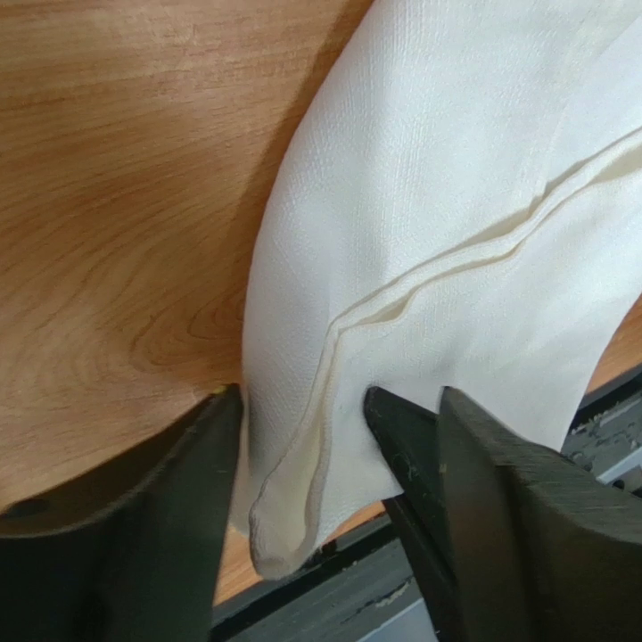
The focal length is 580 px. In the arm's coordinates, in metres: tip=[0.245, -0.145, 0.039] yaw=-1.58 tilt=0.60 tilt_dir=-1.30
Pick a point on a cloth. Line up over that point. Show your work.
Cloth: pixel (535, 132)
Spot straight below the gripper: (313, 368)
Gap right in the image ~ 0.087 m
Gap up in the image ~ 0.043 m
Image right, in the arm's axes = (cos(yaw), sin(yaw)) = (cos(-1.58), sin(-1.58)) = (-0.009, -1.000)
Image up, in the arm's axes = (-sin(yaw), cos(yaw)) = (1.000, -0.009)
Move = gap right * image right + gap up * image up = 0.087 * (-0.009, -1.000) + 0.043 * (1.000, -0.009) = (0.042, -0.087) m
Goal = tip + move = (0.245, -0.145) + (0.042, -0.087) = (0.287, -0.232) m
Distance to move = sqrt(0.042**2 + (-0.087)**2) = 0.097 m
Already lined up (within 0.02 m)? 0.097 >= 0.02, so no
